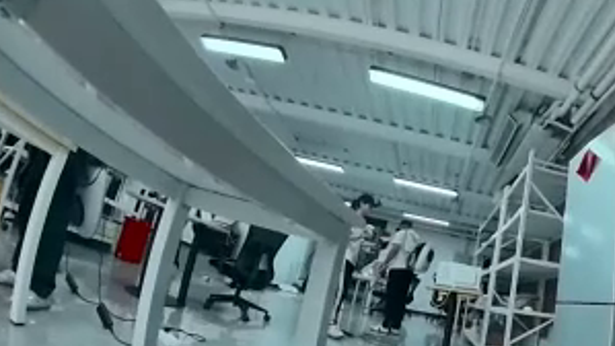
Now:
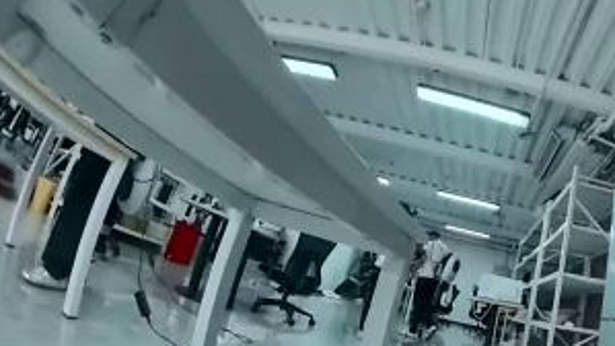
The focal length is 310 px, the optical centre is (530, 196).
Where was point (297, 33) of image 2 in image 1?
[245, 15]
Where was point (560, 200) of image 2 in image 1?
[517, 185]
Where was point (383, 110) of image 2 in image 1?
[335, 94]
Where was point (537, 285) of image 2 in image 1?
[496, 270]
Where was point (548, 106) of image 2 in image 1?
[504, 89]
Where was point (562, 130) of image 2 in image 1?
[519, 114]
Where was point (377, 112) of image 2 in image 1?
[329, 96]
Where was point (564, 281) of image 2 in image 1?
[521, 265]
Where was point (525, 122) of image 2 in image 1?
[481, 106]
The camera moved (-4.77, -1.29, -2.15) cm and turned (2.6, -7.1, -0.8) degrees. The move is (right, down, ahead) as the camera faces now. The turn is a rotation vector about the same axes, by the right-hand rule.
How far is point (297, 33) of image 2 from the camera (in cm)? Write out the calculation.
Same point in image 1: (245, 15)
Lens distortion: too large to triangulate
Estimated depth ≈ 259.6 cm
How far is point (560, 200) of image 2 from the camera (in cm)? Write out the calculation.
Same point in image 1: (517, 185)
Lens distortion: small
Corrected for the turn = (517, 185) rotated by (-2.6, 7.1, 0.8) degrees = (556, 199)
Parallax in x = 556 − 560 = -4 px, too small to triangulate
Estimated depth ≈ 306.5 cm
